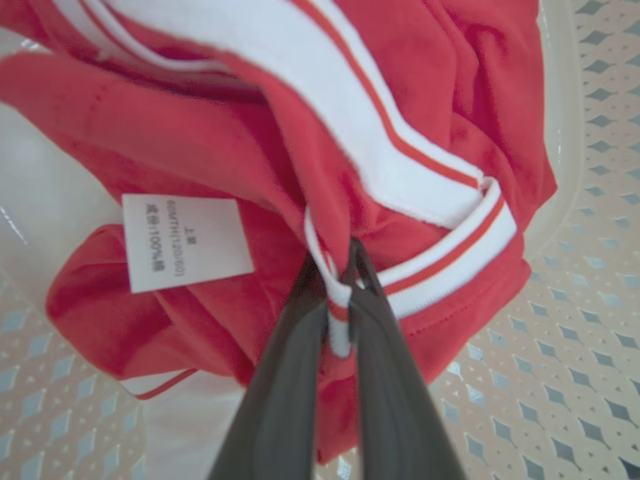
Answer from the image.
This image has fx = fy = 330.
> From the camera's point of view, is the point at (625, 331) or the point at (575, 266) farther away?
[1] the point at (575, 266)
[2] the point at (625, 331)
[1]
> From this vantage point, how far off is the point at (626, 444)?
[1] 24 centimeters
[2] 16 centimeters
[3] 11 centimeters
[3]
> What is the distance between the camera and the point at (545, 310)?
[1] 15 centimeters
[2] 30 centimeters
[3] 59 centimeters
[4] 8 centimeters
[1]
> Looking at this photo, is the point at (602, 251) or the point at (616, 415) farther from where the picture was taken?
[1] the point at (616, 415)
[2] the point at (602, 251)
[2]
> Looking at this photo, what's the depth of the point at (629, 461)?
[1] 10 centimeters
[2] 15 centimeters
[1]
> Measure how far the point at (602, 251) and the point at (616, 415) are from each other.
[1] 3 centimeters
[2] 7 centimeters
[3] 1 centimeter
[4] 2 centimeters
[2]
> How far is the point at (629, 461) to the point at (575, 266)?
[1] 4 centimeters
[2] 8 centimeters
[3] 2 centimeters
[2]
